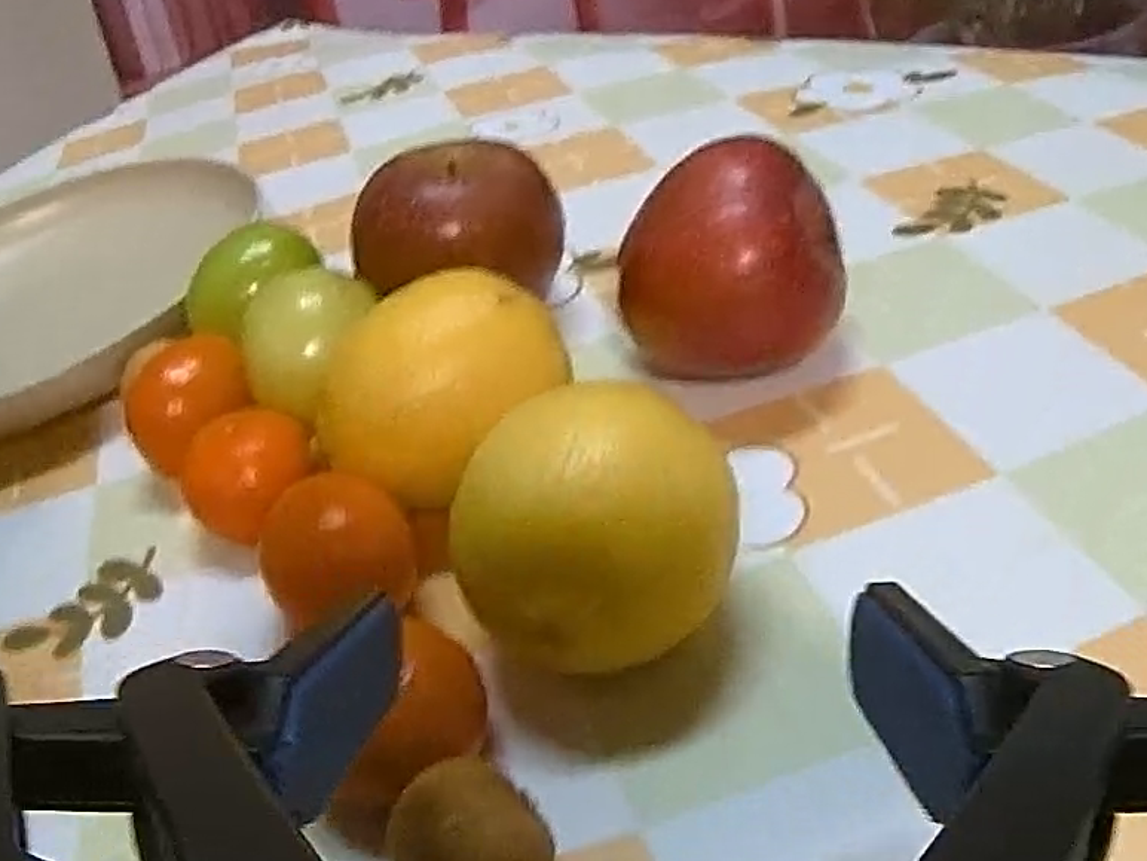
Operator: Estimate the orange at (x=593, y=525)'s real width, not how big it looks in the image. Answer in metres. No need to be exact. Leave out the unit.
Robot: 0.06
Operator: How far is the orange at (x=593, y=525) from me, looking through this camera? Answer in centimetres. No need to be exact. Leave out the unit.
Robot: 19
